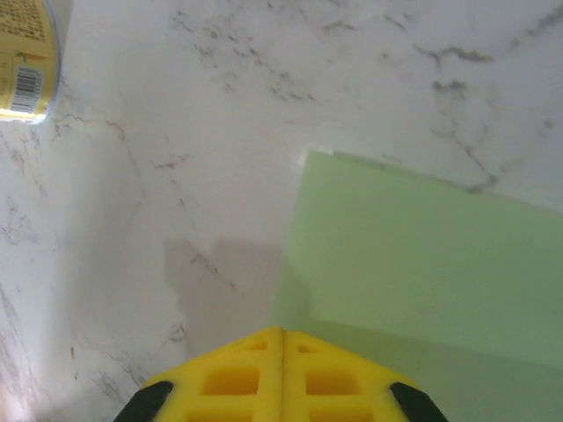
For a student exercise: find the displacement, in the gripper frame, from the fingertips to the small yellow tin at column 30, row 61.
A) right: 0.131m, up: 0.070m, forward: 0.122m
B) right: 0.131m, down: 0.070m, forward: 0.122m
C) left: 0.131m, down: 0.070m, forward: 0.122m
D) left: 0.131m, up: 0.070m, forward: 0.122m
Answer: D
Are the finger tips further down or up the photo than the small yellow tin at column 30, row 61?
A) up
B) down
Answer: B
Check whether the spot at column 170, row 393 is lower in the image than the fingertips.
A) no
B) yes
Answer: B
